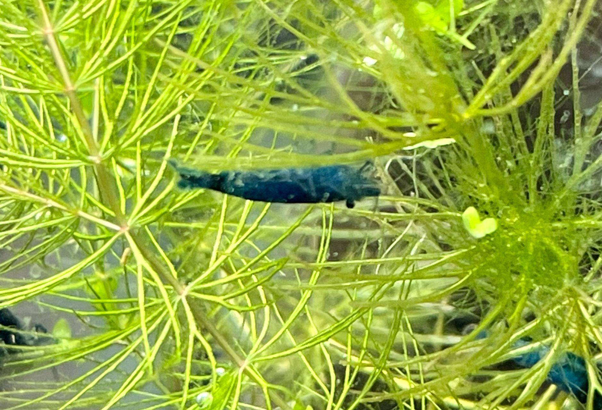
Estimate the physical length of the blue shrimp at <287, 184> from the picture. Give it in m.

0.023 m

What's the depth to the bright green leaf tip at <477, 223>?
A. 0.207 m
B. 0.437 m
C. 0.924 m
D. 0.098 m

D

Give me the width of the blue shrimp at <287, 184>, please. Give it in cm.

0.4 cm

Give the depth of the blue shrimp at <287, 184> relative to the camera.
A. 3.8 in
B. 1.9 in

A

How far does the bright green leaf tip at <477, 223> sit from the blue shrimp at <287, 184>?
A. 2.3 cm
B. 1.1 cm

A

